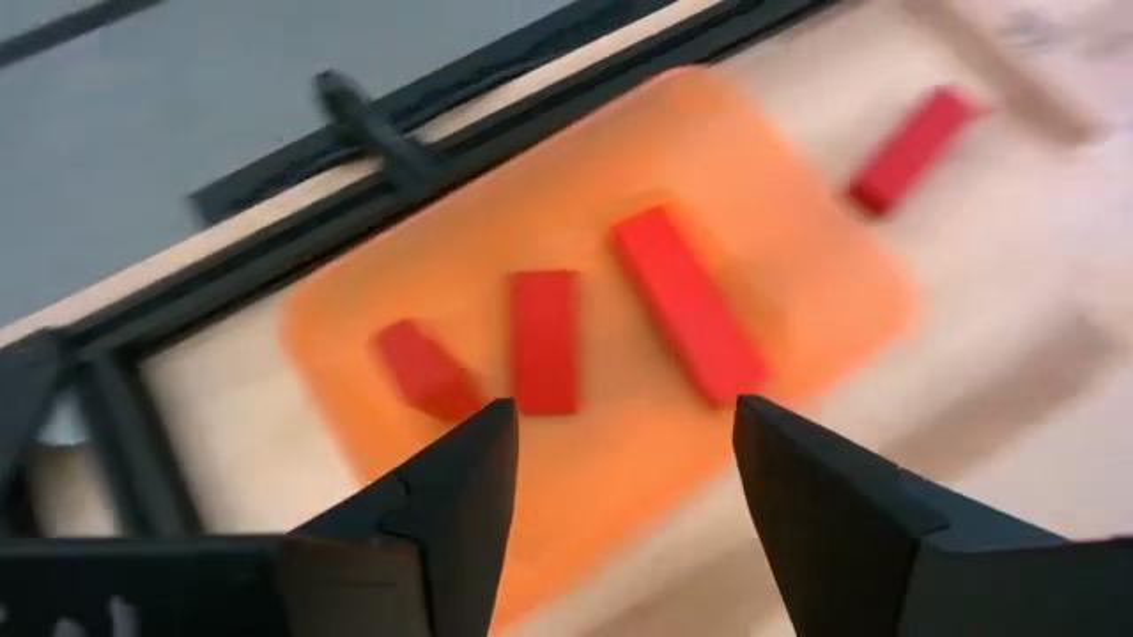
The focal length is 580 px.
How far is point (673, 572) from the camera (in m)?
0.225
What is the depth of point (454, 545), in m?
0.068
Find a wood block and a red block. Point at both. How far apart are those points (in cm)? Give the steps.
Wood block: pixel (438, 386), depth ~ 17.5 cm
Red block: pixel (698, 324), depth ~ 24.0 cm
Difference across the image ~ 9.5 cm
Depth difference = 24.0 - 17.5 = 6.5 cm
Straight-line distance = sqrt(difference across the image**2 + depth difference**2) = sqrt(9.5**2 + 6.5**2) = 11.5 cm
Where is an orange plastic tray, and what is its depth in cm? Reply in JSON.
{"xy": [678, 147], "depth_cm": 25.3}
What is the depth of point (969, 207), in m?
0.276
